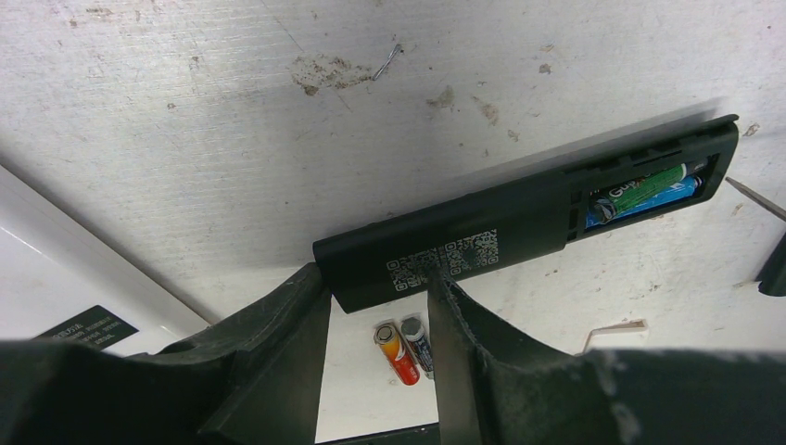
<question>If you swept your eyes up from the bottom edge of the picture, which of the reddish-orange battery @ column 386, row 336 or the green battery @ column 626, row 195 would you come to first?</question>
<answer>The reddish-orange battery.</answer>
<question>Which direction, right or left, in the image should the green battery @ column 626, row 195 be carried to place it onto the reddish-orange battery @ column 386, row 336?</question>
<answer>Left.</answer>
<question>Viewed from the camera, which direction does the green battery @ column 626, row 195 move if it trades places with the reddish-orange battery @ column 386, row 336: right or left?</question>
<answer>Left.</answer>
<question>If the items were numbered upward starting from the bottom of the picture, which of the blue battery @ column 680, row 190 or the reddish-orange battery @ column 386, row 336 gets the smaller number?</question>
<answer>The reddish-orange battery.</answer>
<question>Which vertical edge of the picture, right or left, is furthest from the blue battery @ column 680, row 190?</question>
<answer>Left.</answer>
